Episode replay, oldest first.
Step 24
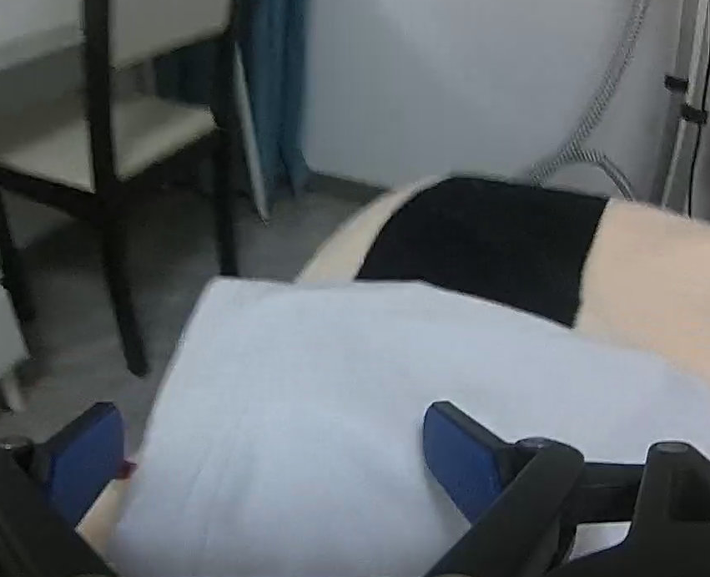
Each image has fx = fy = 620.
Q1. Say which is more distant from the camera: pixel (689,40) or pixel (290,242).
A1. Pixel (290,242).

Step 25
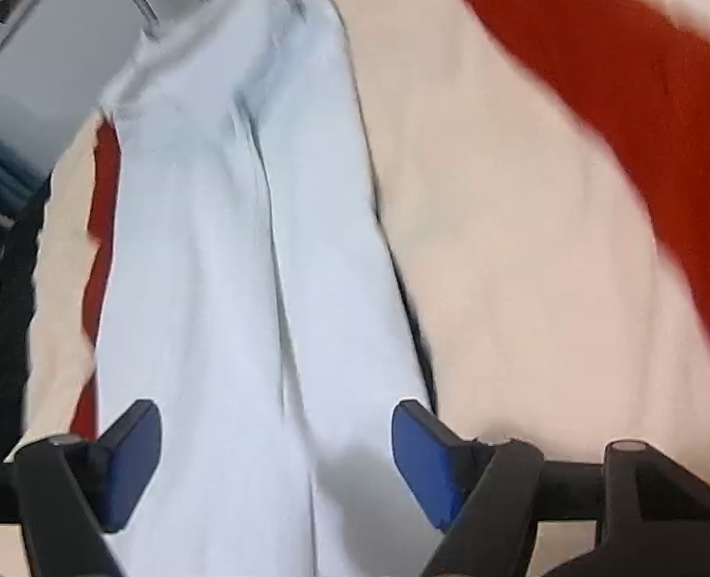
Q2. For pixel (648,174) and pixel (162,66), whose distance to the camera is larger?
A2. Pixel (162,66).

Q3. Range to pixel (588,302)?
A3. 22 cm.

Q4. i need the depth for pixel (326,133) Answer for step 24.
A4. 166 cm.

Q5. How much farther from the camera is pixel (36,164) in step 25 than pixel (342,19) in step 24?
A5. 43 cm.

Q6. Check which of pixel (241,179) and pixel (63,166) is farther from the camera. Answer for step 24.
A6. Pixel (241,179).

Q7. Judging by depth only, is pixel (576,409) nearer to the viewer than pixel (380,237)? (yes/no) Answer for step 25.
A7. Yes.

